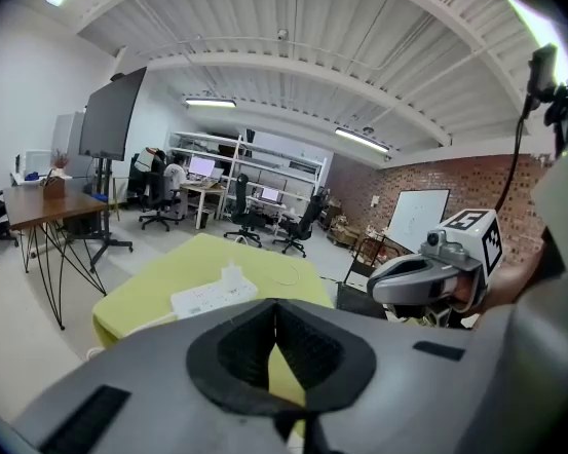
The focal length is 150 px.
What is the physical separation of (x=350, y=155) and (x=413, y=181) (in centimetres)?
170.9

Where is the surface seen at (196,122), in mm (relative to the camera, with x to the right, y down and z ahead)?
(-2627, -3222, 3788)

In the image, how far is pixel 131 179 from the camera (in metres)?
2.09

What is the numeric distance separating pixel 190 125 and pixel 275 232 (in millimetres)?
4080

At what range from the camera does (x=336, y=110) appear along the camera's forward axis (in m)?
2.58

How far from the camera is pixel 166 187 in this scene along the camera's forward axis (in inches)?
73.24

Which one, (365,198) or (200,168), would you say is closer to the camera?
(200,168)

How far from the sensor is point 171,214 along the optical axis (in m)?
2.60

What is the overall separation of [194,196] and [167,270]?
151.85 inches

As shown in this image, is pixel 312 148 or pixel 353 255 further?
pixel 312 148

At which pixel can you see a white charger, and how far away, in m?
(231, 272), 0.367 m

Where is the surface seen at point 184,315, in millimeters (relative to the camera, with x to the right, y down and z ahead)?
(-196, 179, 249)

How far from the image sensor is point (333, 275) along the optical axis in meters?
2.39

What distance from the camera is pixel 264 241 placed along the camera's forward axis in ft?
9.41

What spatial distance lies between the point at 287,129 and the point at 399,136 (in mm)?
2526

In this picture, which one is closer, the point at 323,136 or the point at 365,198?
the point at 323,136

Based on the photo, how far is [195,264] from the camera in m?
0.47

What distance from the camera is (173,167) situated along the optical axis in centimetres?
202.2
